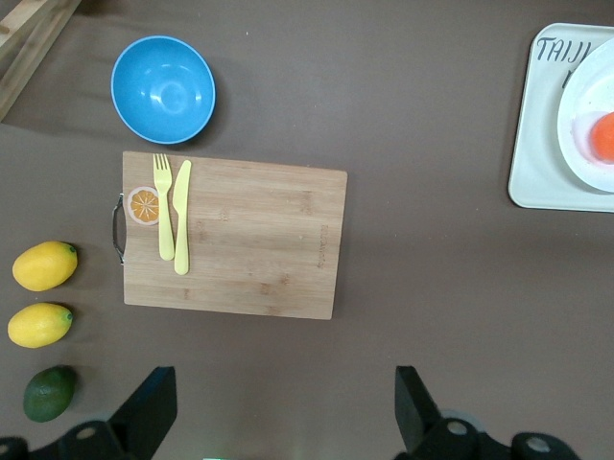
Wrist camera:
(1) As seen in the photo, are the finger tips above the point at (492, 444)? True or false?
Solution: True.
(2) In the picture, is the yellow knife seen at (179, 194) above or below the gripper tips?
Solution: Above.
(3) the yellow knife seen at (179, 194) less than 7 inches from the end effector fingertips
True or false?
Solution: False.
